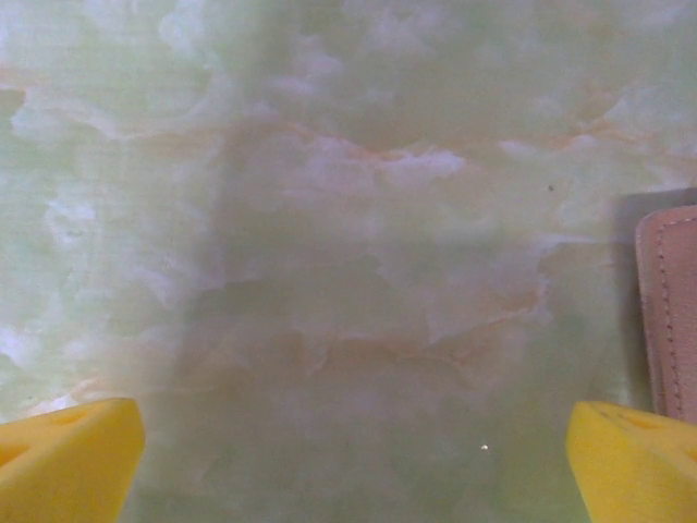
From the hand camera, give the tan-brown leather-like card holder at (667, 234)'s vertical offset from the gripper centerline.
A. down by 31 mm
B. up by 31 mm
B
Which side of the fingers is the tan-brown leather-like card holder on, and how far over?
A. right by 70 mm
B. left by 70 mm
A
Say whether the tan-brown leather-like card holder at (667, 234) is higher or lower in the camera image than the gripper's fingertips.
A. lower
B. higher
B
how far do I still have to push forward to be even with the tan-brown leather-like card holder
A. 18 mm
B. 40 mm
A
